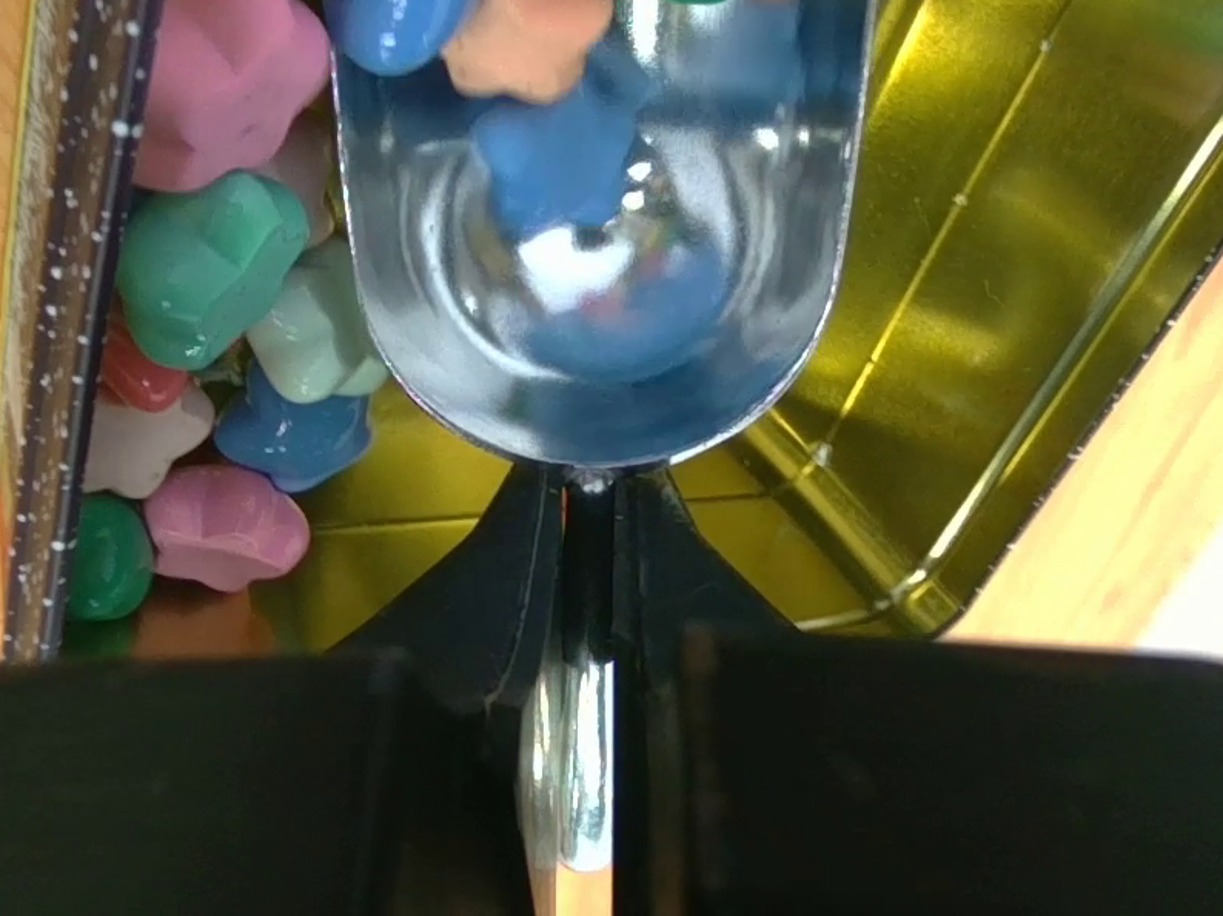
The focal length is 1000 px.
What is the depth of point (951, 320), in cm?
19.9
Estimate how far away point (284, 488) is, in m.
0.15
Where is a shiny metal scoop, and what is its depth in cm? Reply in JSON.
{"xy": [592, 344], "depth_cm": 11.8}
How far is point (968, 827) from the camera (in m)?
0.03
